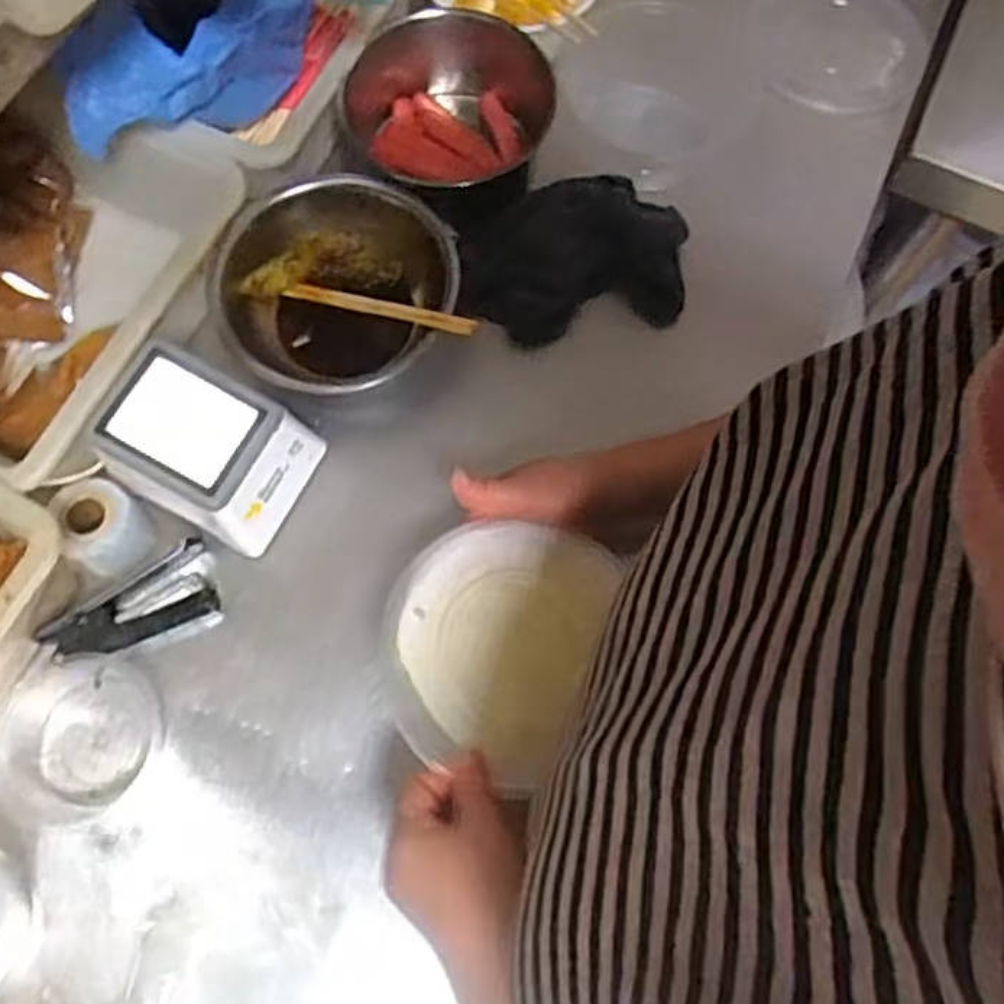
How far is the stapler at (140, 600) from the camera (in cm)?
60.9
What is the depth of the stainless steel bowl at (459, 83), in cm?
74.4
